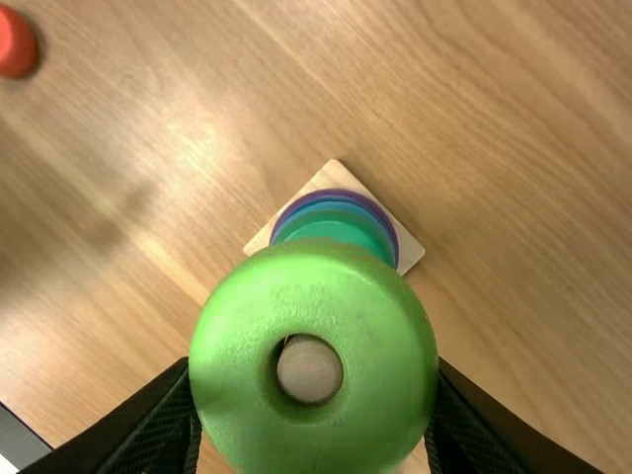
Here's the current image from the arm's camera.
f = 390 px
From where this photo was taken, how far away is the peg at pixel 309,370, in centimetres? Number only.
8

